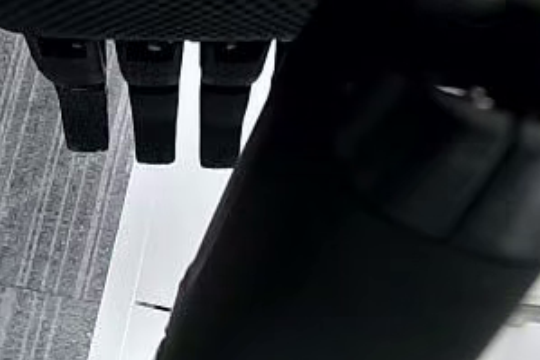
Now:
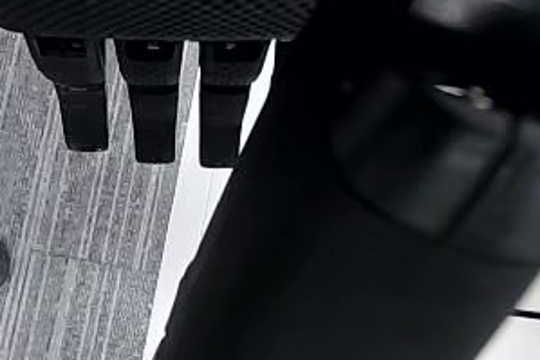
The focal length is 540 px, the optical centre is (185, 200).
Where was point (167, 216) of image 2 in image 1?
[111, 244]
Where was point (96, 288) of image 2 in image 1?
[34, 317]
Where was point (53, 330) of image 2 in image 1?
out of view
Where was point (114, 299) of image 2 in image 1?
[53, 328]
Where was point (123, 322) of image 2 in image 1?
[61, 353]
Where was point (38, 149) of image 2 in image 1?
out of view
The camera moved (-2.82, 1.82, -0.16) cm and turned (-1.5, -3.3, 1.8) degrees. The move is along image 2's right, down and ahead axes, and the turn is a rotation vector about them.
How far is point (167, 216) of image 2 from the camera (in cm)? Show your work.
In image 1: (111, 244)
Lens distortion: small
Corrected for the turn = (111, 244) rotated by (1.5, 3.3, -1.8) degrees = (144, 231)
Disparity in x = 144 − 167 = -23 px
Pixels from centre = 144 − 185 = -41 px
Depth = (focal length × move right − pixels from centre × move ahead) ÷ disparity = (540 × (-2.82) − (-41) × (-0.16)) ÷ (-23) = (-1522.8 − 6.56) ÷ (-23) = -1529.36 ÷ (-23) = 66.5 cm
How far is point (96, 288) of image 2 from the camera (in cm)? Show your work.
In image 1: (34, 317)
Lens distortion: small
Corrected for the turn = (34, 317) rotated by (1.5, 3.3, -1.8) degrees = (71, 305)
Disparity in x = 71 − 96 = -25 px
Pixels from centre = 71 − 185 = -114 px
Depth = (focal length × move right − pixels from centre × move ahead) ÷ disparity = (540 × (-2.82) − (-114) × (-0.16)) ÷ (-25) = (-1522.8 − 18.24) ÷ (-25) = -1541.04 ÷ (-25) = 61.6 cm
